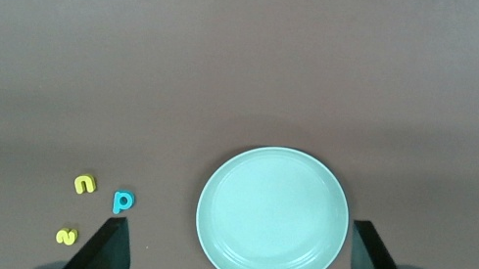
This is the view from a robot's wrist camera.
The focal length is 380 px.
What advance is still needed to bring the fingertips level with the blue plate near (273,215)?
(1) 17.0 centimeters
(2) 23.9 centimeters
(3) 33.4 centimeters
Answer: 3
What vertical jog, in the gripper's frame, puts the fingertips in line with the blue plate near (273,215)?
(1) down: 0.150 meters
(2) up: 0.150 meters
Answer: 1
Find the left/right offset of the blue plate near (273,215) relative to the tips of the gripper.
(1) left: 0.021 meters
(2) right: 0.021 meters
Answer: 2
